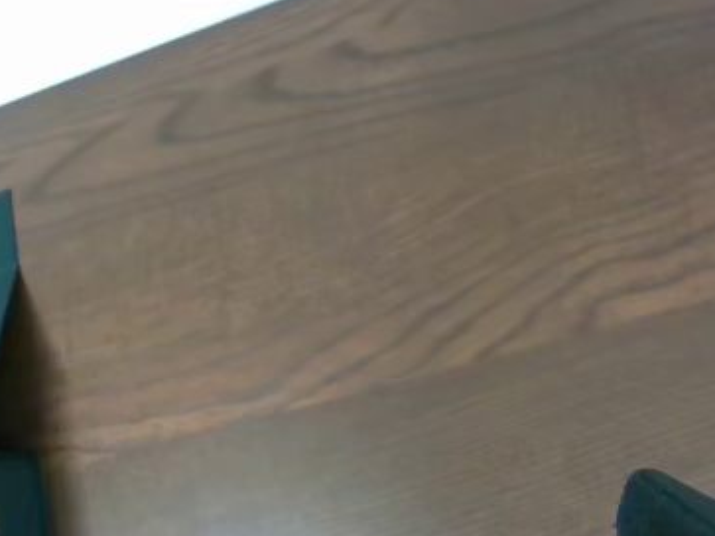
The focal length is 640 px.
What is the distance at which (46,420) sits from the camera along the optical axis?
49.4cm

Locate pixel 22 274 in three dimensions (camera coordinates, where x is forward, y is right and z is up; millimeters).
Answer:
(537, -295, -6)

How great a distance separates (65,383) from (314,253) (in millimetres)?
230

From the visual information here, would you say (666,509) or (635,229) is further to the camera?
(635,229)

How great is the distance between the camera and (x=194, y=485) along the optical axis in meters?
0.461

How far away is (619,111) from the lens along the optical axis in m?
0.492

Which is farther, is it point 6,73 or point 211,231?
point 6,73

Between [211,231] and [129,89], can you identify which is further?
[129,89]

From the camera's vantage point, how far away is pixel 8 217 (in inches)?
21.89

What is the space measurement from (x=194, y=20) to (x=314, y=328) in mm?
313

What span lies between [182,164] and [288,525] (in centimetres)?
30.6

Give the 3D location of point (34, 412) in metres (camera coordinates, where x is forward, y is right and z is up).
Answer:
(0.498, -0.266, -0.119)

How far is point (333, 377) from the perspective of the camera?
468 mm

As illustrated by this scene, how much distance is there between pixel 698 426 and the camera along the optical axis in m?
0.423

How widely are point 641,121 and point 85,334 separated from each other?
0.460m

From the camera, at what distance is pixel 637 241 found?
46.2 centimetres

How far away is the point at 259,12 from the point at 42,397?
0.382 m

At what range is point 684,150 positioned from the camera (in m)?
0.475

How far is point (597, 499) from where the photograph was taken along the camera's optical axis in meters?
0.420

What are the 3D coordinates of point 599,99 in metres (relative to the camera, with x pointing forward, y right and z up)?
(0.496, 0.178, 0.125)

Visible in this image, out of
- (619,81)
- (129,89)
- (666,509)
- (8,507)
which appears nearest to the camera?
(666,509)

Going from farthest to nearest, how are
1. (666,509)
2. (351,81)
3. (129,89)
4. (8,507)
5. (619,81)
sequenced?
1. (129,89)
2. (351,81)
3. (619,81)
4. (8,507)
5. (666,509)

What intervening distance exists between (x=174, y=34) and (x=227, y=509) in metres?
0.421
